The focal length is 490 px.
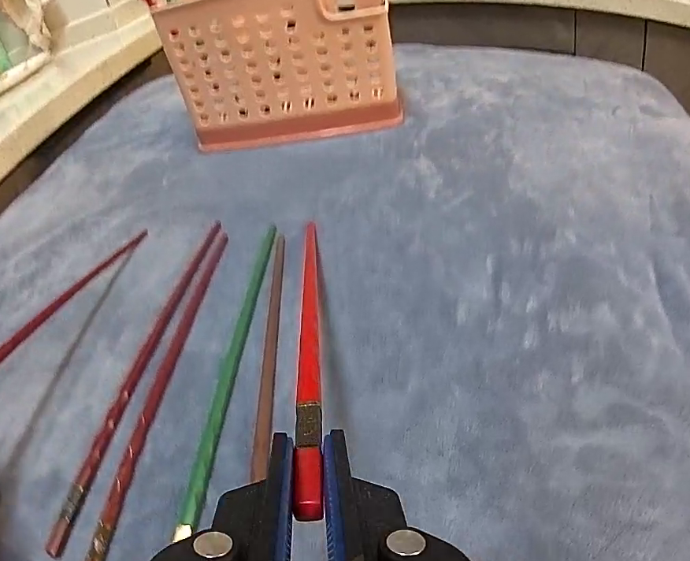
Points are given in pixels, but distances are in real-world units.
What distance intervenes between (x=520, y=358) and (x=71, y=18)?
1038 mm

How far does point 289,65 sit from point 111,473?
0.319 m

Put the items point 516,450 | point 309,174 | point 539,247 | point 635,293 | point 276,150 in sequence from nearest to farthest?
point 516,450
point 635,293
point 539,247
point 309,174
point 276,150

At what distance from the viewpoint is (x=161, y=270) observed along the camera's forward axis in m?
0.314

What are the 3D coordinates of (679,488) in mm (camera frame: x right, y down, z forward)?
(151, 87, 164)

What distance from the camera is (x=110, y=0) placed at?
769 millimetres

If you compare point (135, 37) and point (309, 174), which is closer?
point (309, 174)

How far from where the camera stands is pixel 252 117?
402mm

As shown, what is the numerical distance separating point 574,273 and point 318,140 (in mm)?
242

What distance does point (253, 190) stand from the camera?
1.201ft

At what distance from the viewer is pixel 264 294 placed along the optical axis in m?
0.284

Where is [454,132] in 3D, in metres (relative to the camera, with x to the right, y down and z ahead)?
(0.091, -0.123, 0.385)

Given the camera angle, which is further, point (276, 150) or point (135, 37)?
point (135, 37)

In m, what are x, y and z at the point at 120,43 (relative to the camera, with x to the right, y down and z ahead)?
(-0.360, -0.404, 0.682)

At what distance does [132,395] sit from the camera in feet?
0.801

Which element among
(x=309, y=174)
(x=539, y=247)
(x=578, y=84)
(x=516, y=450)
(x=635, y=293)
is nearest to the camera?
(x=516, y=450)

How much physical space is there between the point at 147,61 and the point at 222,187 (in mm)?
516

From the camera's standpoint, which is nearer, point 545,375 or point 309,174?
point 545,375

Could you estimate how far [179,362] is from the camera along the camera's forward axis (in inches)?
10.11

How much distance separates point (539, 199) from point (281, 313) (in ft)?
0.616

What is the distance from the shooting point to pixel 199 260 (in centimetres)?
31.4

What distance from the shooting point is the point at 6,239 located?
39.5cm

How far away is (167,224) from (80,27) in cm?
77.1
